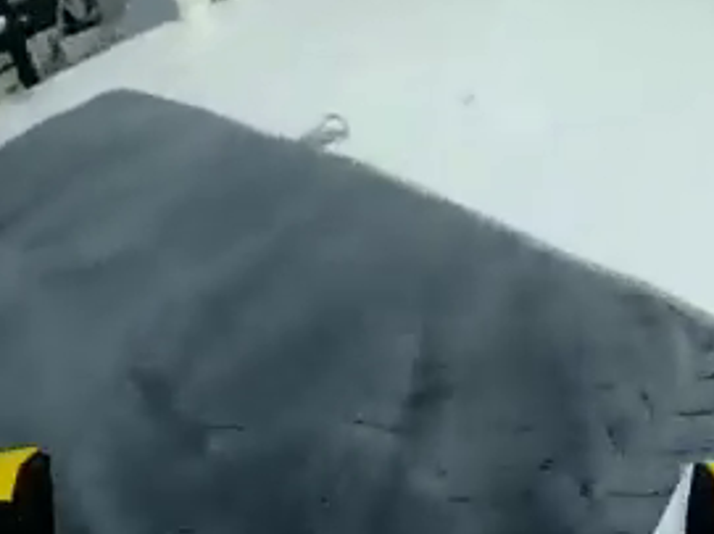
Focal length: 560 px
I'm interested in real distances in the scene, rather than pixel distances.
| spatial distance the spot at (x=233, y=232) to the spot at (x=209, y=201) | 5 centimetres. |
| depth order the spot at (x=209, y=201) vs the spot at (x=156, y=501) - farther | The spot at (x=209, y=201). |
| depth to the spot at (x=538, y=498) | 16 centimetres. |
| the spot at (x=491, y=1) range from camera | 61 centimetres. |
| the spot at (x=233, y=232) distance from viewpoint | 30 centimetres. |
